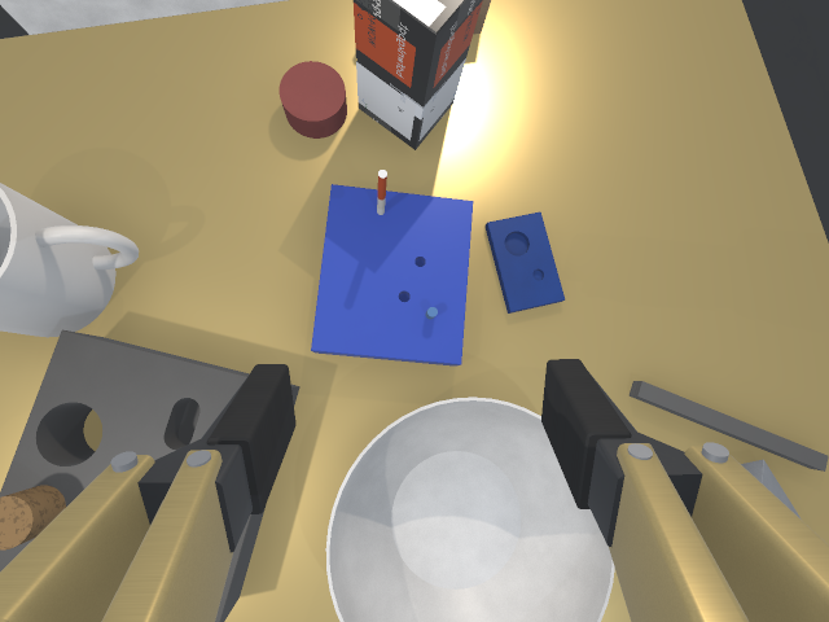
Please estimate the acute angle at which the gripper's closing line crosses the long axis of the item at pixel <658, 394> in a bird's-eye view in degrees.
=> approx. 22°
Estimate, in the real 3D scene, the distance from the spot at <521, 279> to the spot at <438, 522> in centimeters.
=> approx. 19 cm
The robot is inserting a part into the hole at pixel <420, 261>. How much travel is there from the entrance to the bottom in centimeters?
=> approx. 1 cm
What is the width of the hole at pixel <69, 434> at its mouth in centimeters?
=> approx. 4 cm
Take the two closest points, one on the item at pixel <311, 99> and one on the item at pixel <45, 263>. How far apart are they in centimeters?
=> approx. 14 cm
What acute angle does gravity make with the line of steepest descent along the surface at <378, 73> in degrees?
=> approx. 0°
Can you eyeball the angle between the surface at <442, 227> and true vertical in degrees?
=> approx. 90°
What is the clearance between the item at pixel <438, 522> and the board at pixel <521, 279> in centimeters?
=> approx. 8 cm
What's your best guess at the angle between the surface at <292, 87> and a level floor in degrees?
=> approx. 0°
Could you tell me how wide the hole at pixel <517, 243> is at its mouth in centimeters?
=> approx. 2 cm
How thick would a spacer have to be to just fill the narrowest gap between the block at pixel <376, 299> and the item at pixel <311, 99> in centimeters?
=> approx. 5 cm
